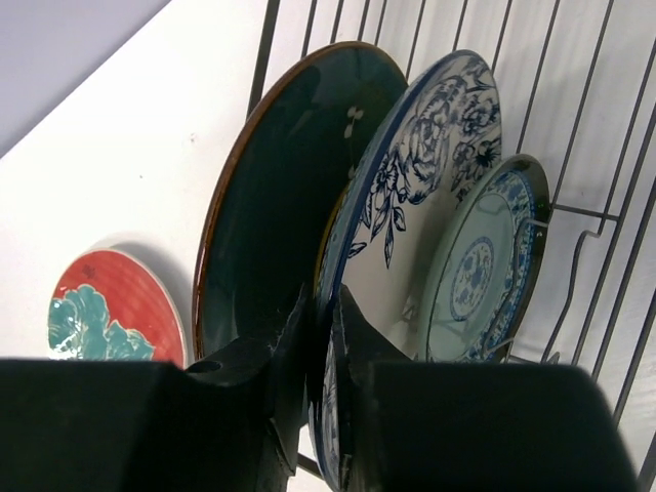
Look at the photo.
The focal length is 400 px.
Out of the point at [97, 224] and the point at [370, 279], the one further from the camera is the point at [97, 224].
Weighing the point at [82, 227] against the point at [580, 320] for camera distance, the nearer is the point at [580, 320].
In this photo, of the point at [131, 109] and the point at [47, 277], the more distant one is the point at [47, 277].
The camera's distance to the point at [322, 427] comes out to 12.1cm.
